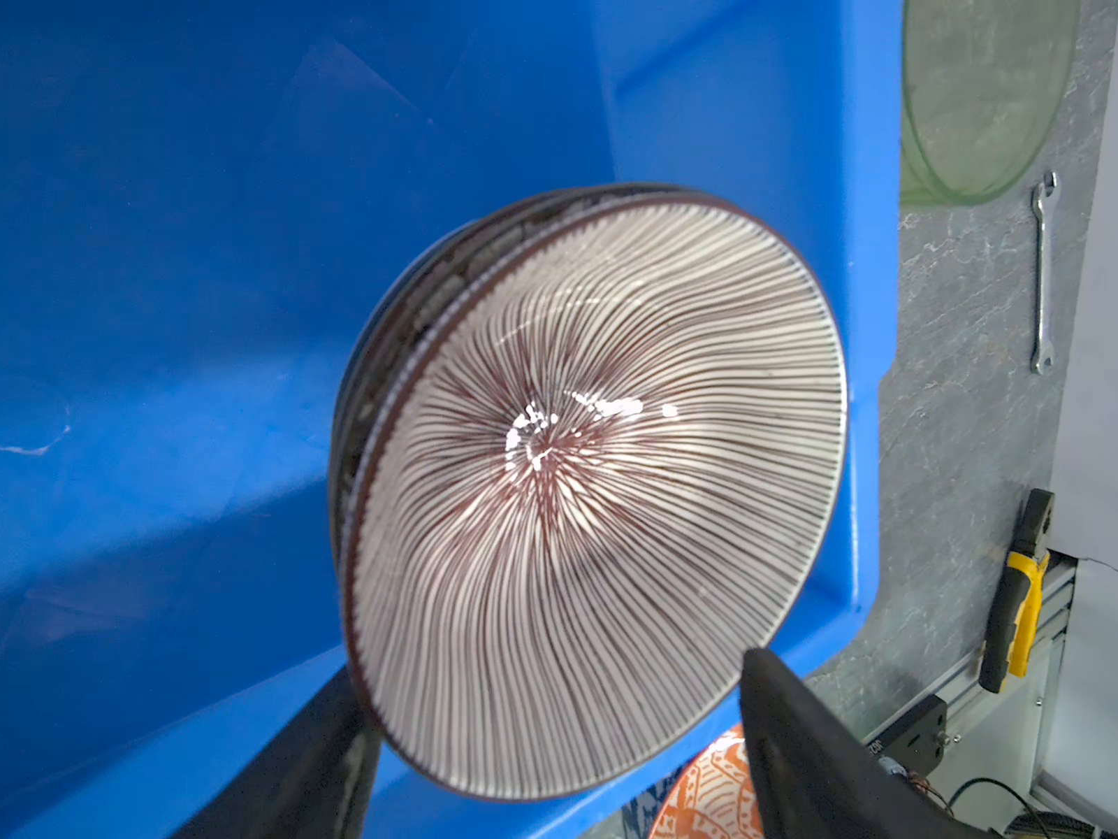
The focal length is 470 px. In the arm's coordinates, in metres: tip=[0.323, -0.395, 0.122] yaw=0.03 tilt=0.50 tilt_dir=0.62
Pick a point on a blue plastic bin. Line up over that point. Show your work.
Blue plastic bin: pixel (165, 182)
Spot straight below the gripper: (510, 620)
Offset right in the picture ≈ -0.072 m
Offset up in the picture ≈ 0.102 m
Picture right, in the arm's axes = (cos(yaw), sin(yaw)) = (cos(0.03), sin(0.03)) = (1.000, 0.030)
Picture up, in the arm's axes = (-sin(yaw), cos(yaw)) = (-0.030, 1.000)
Move = offset right × picture right + offset up × picture up = -0.072 × (1.000, 0.030) + 0.102 × (-0.030, 1.000) = (-0.075, 0.100) m
Goal = tip + move = (0.323, -0.395) + (-0.075, 0.100) = (0.248, -0.295) m
Length of the move = √((-0.075)² + 0.100²) = 0.125 m
Lined up to begin with (within 0.02 m)? 0.125 ≥ 0.02, so no
